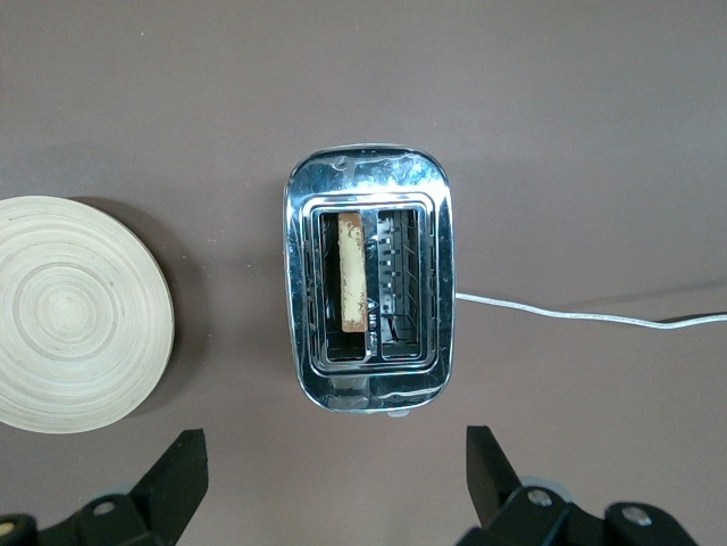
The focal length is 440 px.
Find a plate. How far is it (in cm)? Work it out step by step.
Position in the image: (86, 317)
Edges: (86, 205), (86, 430)
Size in pixels = 430 - 205 = 225 px
True size: about 29.4 cm
Depth = focal length * true size / size in pixels = 440 * 29.4 / 225 = 57.5 cm
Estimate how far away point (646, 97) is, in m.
0.557
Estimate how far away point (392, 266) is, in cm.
47.2
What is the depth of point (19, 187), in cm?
55.7
